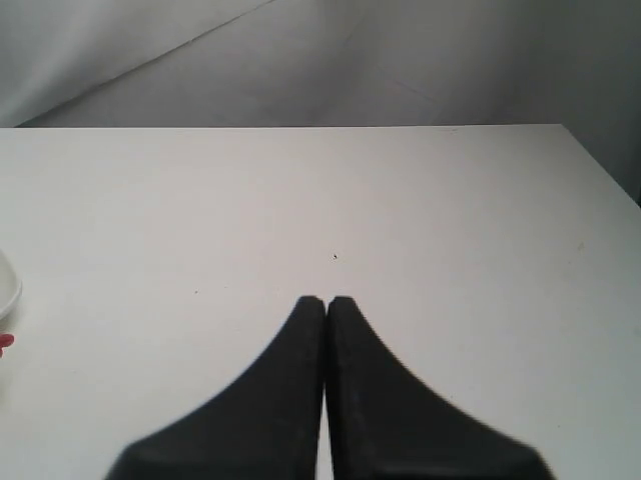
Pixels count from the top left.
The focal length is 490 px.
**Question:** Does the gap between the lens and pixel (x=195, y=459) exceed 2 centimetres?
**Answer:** yep

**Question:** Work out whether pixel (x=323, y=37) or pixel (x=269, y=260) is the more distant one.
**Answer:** pixel (x=323, y=37)

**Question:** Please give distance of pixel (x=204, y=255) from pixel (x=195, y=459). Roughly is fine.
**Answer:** approximately 34 centimetres

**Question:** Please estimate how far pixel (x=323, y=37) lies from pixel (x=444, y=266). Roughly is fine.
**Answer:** approximately 31 centimetres

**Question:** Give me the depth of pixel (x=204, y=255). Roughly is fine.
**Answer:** approximately 38 centimetres

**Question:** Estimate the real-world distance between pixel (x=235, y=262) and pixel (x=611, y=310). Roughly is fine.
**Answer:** approximately 28 centimetres

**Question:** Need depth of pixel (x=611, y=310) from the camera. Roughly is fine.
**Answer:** approximately 37 centimetres

